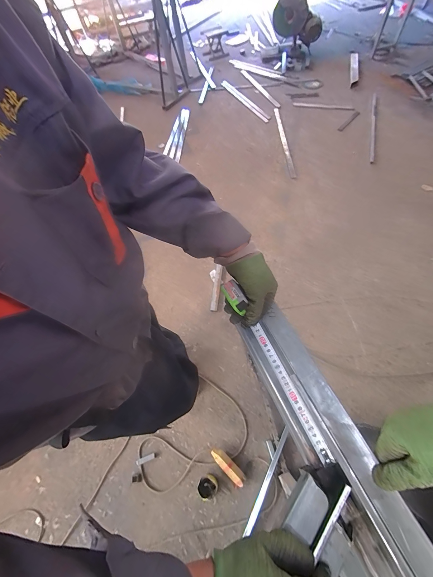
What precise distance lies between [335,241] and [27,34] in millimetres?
1827

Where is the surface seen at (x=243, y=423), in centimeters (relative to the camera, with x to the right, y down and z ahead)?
(12.8, 64.5, 118.5)

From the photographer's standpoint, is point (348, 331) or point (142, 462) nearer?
point (142, 462)

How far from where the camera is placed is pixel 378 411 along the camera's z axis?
3.817 ft

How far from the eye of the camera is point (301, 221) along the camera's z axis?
186.3 centimetres

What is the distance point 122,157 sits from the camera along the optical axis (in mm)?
294

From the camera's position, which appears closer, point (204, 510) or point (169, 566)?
point (169, 566)

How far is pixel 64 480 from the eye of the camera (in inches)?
44.61

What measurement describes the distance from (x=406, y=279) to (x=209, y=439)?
1.515m

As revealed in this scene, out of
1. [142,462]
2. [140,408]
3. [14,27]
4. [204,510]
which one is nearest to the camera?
[14,27]

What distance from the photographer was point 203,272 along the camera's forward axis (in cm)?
165.8

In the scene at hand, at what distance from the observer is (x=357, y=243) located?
5.619 ft

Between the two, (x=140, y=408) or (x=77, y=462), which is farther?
(x=77, y=462)

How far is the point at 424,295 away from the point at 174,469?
1.707 meters

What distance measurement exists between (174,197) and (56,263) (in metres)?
0.219

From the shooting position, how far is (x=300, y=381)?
405 mm

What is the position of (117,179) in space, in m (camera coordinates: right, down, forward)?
(-0.124, -0.137, 0.311)

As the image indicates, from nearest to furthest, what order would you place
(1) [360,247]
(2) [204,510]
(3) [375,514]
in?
(3) [375,514] → (2) [204,510] → (1) [360,247]

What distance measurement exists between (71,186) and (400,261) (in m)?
1.974

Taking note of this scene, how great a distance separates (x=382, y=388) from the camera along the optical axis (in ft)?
4.013

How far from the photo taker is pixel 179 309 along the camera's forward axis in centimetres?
155.8

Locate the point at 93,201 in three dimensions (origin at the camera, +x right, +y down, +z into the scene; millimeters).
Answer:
(-115, -81, 231)

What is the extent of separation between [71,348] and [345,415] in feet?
1.293
